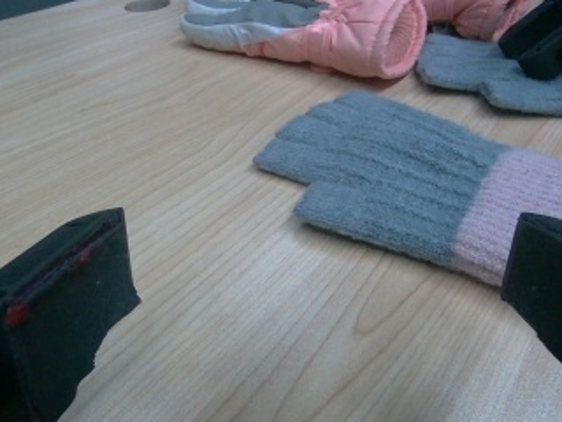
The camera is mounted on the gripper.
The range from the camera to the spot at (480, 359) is 12.5 cm.
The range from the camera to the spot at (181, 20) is 31.2 cm.
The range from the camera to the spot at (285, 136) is 20.6 cm.
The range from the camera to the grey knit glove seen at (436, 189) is 16.6 cm.
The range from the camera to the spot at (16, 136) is 23.1 cm.
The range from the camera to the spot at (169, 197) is 18.6 cm.
